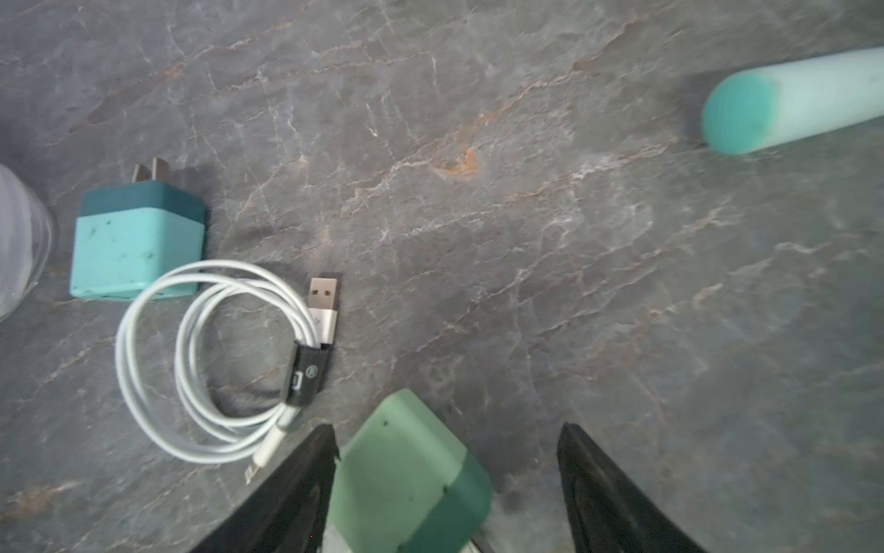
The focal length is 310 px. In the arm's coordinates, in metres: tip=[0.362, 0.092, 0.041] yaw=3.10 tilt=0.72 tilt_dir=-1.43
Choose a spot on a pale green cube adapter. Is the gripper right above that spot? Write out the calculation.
Pale green cube adapter: at (407, 469)
Where the gripper would land: (449, 439)
Offset right in the picture ≈ -0.014 m
Offset up in the picture ≈ -0.008 m
Picture right, in the arm's axes = (cos(yaw), sin(yaw)) = (cos(3.10), sin(3.10)) = (-0.999, 0.042)
Picture up, in the arm's axes = (-sin(yaw), cos(yaw)) = (-0.042, -0.999)
Move = offset right × picture right + offset up × picture up = -0.014 × (-0.999, 0.042) + (-0.008) × (-0.042, -0.999) = (0.014, 0.007) m
New position = tip + move = (0.362, 0.092) + (0.014, 0.007) = (0.376, 0.099) m
Length of the move = √(0.014² + 0.007²) = 0.016 m
Lined up (within 0.02 m)? 0.016 < 0.02, so yes
